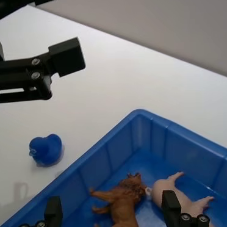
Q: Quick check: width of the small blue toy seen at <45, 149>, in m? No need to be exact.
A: Just about 0.05 m.
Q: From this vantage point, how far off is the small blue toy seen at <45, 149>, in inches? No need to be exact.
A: 14 in.
